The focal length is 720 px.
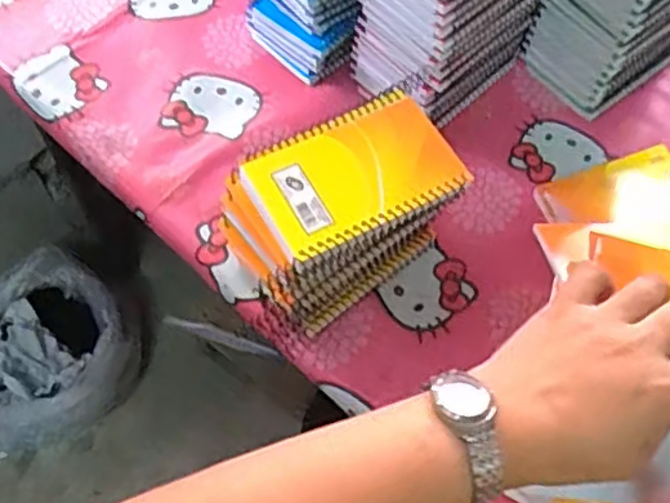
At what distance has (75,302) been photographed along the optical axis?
44.80 inches

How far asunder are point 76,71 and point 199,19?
4.82 inches

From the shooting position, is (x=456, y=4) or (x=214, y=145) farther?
(x=214, y=145)

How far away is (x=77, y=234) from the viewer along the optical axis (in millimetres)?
1251

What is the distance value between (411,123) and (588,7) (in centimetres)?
20.9

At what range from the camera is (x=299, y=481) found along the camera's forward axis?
0.302 m

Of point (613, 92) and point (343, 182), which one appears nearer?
point (343, 182)

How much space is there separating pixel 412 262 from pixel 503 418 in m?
0.240

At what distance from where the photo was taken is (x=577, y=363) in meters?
0.338

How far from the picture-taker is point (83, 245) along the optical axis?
4.142 ft

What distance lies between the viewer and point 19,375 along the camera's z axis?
3.737ft

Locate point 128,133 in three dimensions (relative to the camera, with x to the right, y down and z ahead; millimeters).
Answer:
(-177, -101, 624)

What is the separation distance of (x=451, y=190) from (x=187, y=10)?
1.199 ft

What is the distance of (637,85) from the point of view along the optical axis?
0.659 meters

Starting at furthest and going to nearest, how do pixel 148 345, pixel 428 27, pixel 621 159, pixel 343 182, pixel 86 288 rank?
pixel 148 345, pixel 86 288, pixel 621 159, pixel 428 27, pixel 343 182

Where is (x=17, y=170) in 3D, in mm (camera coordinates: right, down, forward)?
(-470, -119, 1087)

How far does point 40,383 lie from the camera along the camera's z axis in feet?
3.724

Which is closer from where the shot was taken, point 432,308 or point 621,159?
point 432,308

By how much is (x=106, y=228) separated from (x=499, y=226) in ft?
3.148

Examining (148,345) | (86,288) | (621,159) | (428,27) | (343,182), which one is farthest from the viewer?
(148,345)

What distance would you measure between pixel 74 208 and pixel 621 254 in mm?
1006

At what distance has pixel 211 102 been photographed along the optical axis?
2.101ft

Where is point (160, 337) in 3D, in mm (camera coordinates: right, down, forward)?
(-302, 149, 1263)
